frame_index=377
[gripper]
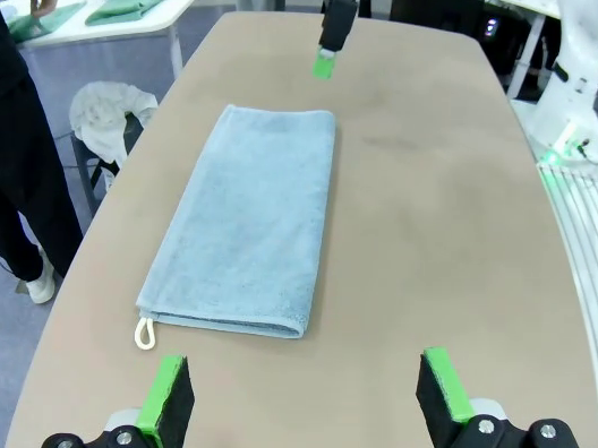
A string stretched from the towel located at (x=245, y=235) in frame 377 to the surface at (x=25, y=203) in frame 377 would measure 788 millimetres.
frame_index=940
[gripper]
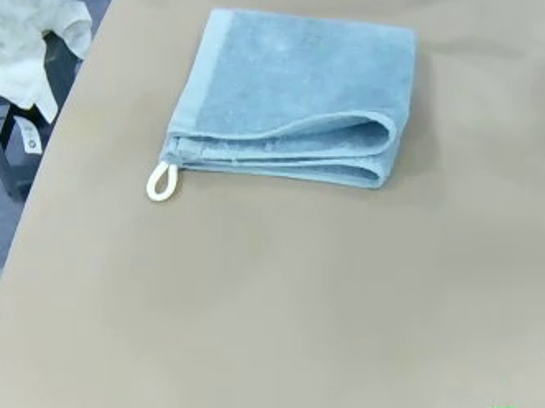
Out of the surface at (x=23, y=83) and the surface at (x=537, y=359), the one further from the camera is the surface at (x=23, y=83).
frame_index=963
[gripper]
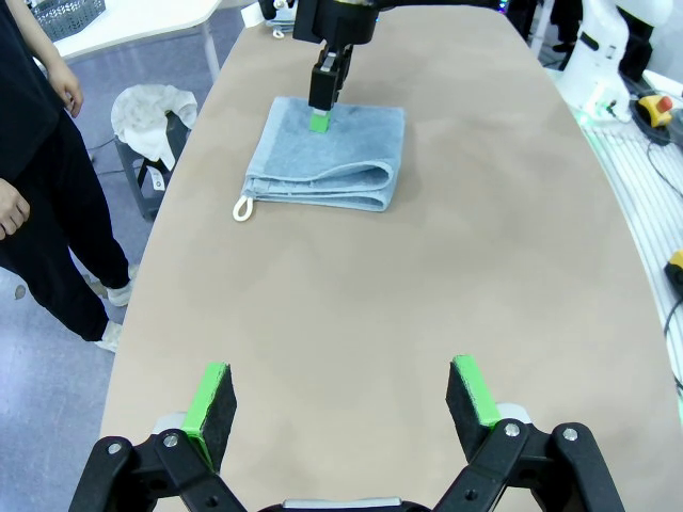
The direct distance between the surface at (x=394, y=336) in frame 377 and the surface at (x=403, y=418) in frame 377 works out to 82 millimetres.
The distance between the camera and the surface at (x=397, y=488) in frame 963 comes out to 276 millimetres.
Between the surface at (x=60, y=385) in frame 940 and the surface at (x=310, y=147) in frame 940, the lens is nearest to the surface at (x=60, y=385) in frame 940.
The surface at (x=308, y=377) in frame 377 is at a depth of 354 millimetres.
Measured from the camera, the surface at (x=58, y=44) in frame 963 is 818 millimetres away.
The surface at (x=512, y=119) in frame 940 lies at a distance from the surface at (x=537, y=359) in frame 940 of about 210 millimetres.
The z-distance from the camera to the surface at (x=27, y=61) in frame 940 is 1300 millimetres.
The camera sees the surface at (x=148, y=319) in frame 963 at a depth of 359 millimetres.
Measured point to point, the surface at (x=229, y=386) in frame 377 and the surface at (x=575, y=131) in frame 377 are 855 millimetres apart.
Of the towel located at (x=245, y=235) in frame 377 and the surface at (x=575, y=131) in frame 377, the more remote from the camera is the surface at (x=575, y=131) in frame 377.
